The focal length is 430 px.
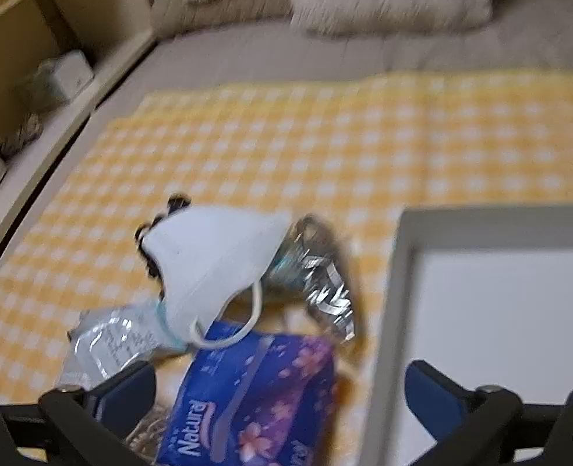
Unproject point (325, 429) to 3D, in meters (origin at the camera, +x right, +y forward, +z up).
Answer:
(0.027, 0.279, -0.135)

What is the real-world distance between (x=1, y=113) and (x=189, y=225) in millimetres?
696

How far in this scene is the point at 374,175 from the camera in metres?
0.441

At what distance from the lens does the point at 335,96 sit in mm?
561

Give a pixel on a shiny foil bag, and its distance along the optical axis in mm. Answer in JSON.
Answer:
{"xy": [316, 279], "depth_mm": 336}

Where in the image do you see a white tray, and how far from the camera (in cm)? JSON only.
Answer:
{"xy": [566, 320], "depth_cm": 26.7}

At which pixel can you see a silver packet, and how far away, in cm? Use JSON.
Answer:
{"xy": [111, 338], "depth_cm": 35.0}

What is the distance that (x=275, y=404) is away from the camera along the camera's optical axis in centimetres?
24.3

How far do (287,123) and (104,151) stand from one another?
0.952 ft

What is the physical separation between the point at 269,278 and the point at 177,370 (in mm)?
110

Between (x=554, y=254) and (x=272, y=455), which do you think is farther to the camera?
(x=554, y=254)

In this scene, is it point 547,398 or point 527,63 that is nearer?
point 547,398

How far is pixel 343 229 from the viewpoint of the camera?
408mm

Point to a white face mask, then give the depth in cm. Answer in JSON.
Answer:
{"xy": [210, 262], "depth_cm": 35.2}

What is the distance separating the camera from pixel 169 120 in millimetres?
628

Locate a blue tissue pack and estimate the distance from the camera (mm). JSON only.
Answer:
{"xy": [251, 408], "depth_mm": 237}

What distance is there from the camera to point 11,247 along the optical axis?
21.49 inches

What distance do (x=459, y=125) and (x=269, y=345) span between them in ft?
1.087

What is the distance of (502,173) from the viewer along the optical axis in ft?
1.259

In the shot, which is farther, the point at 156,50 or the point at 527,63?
the point at 156,50

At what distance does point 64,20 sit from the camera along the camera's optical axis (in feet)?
3.013

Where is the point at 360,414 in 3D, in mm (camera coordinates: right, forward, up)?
(51, 278, -125)
